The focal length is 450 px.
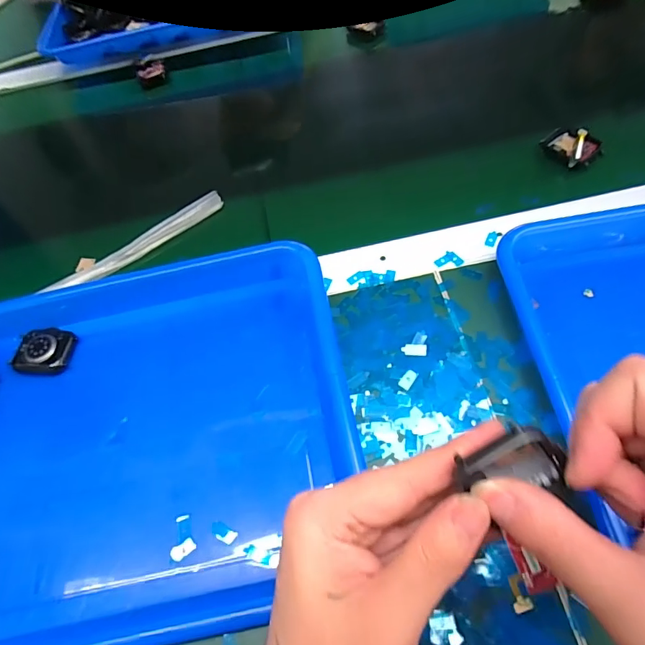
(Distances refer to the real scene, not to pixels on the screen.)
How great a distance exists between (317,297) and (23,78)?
0.542 m

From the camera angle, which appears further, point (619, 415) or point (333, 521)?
point (333, 521)

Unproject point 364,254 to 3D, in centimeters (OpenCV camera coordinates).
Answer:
(3.6, -5.7, 37.6)

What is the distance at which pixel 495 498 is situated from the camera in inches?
6.49

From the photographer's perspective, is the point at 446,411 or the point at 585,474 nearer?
the point at 585,474

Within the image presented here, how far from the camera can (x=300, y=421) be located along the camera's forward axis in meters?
0.306

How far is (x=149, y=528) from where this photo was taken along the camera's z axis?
284mm

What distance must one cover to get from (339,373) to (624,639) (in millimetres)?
190

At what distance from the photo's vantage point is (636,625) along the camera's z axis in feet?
0.443

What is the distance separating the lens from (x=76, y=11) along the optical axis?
1.989 ft

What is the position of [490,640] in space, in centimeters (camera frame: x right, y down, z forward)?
(8.9, 17.0, 23.9)

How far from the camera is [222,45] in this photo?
1.974ft

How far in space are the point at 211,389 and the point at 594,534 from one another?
25.0cm

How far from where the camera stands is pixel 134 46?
0.556 m

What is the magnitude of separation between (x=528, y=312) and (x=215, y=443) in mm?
233

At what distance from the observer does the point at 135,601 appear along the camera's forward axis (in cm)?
26.1

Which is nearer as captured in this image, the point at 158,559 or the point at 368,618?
the point at 368,618

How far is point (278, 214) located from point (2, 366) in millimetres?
349

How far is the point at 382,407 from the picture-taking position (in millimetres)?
307

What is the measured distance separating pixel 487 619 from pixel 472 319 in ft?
0.622

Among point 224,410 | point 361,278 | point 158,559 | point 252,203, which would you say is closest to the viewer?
point 158,559

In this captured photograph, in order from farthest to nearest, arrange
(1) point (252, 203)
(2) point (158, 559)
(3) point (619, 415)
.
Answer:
(1) point (252, 203)
(2) point (158, 559)
(3) point (619, 415)

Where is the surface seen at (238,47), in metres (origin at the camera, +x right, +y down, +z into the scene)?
(-0.115, -0.376, 0.612)
